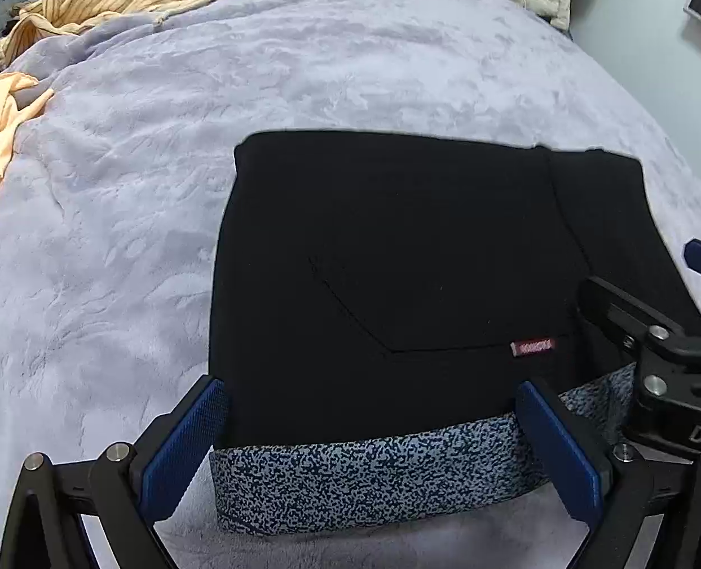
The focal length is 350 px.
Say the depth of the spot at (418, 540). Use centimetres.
12.3
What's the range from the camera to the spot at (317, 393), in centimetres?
11.6
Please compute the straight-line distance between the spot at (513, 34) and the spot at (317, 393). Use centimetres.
72.0
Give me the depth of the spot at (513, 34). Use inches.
19.3
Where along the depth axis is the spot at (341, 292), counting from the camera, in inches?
5.3
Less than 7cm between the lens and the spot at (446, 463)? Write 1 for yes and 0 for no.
0
